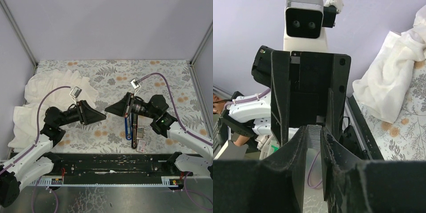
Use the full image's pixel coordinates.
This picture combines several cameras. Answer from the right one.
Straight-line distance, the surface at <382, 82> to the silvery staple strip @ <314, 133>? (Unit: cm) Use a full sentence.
The straight-line distance between the surface at <382, 82> and the silvery staple strip @ <314, 133> is 49.7 cm.

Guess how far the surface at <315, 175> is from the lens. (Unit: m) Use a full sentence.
Looking through the camera, the surface at <315, 175> is about 0.666 m away.

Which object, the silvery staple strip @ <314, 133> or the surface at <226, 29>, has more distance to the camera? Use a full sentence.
Between the silvery staple strip @ <314, 133> and the surface at <226, 29>, the more distant from the lens is the surface at <226, 29>.

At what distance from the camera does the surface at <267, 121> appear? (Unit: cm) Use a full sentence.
Measured from the camera, the surface at <267, 121> is 49.2 cm away.

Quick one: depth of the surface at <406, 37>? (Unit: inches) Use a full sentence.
In this image, the depth of the surface at <406, 37> is roughly 20.7 in.

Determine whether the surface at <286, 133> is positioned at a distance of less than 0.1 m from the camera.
Nope

